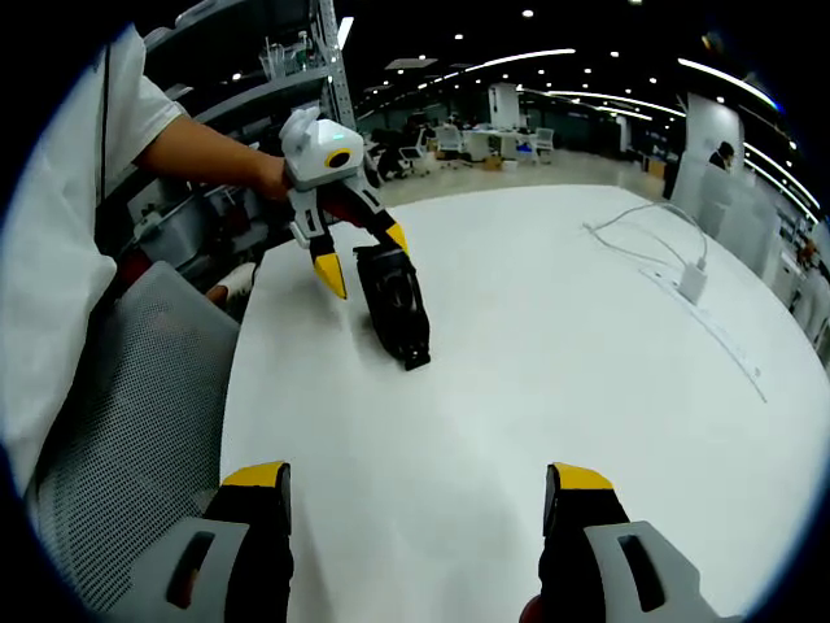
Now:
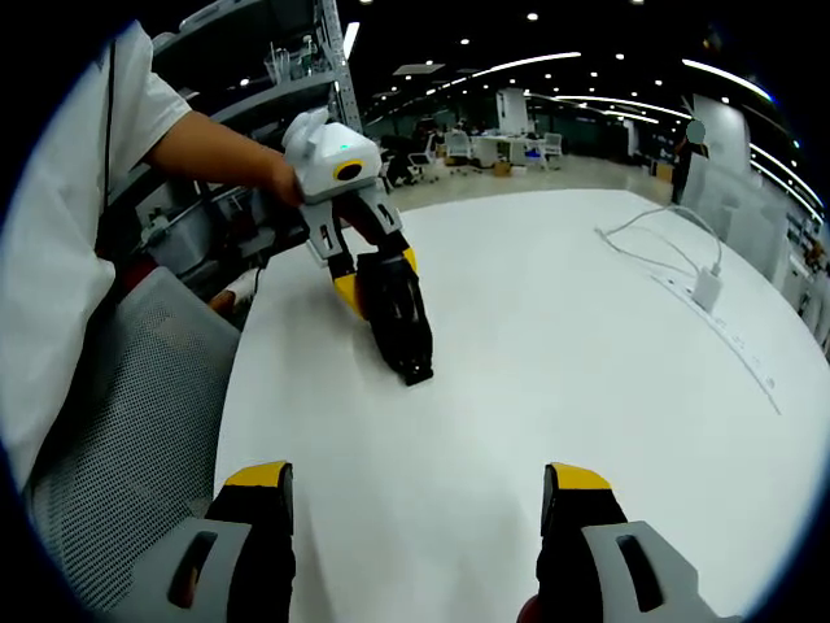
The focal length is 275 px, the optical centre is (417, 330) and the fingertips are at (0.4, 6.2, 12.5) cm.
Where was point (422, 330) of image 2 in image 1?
[420, 320]
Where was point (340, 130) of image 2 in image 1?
[331, 125]
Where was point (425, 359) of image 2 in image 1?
[422, 346]
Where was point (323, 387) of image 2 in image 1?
[323, 377]
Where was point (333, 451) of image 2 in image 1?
[335, 438]
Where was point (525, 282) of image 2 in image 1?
[516, 275]
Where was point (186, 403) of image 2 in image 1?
[186, 395]
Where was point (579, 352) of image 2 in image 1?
[567, 342]
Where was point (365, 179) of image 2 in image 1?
[350, 169]
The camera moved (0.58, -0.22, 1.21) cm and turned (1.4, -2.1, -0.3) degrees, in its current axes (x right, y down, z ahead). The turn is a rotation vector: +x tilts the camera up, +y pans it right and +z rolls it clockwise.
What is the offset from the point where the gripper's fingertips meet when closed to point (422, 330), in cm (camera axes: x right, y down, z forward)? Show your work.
In image 1: (420, 320)
Lens distortion: small
With the camera's turn undone = (420, 320) rotated by (-1.4, 2.1, 0.3) degrees = (430, 327)
Shift in x = 430 - 422 = 8 px, too small to triangulate
Depth ≈ 20.8 cm
Right of the camera = (x - centre x) · depth / focal length = (422 - 417) · 20.8 / 275 = 0.4 cm
Down from the camera = (y - centre y) · depth / focal length = (330 - 330) · 20.8 / 275 = 0.0 cm
Offset = (right, down, depth) - fingertips = (0.4, 0.0, 20.8) - (0.4, 6.2, 12.5) = (0.0, -6.2, 8.3) cm
Between the fingers? no
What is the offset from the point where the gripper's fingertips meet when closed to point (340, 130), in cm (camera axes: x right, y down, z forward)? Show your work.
In image 1: (331, 125)
Lens distortion: too large to triangulate
Depth ≈ 18.1 cm
Right of the camera ≈ -6.5 cm
Down from the camera ≈ -16.9 cm
Offset = (right, down, depth) - fingertips = (-6.5, -16.9, 18.1) - (0.4, 6.2, 12.5) = (-6.9, -23.1, 5.6) cm
Between the fingers? no
